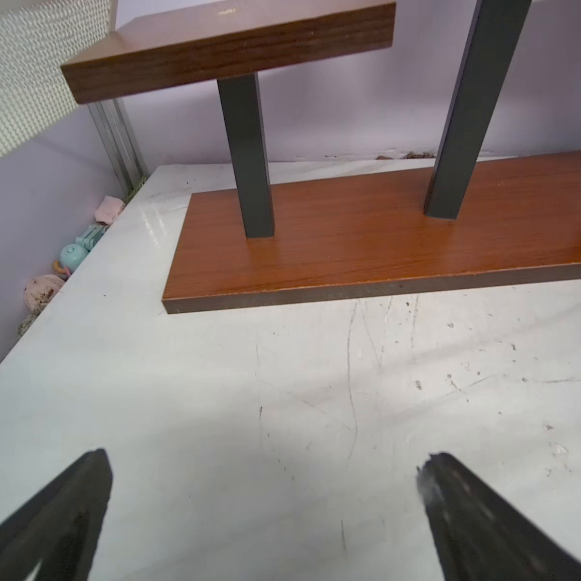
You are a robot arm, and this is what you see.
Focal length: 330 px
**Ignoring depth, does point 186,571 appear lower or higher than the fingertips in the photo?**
Lower

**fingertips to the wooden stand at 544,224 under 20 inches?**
Yep

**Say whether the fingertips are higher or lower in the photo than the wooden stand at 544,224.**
Lower

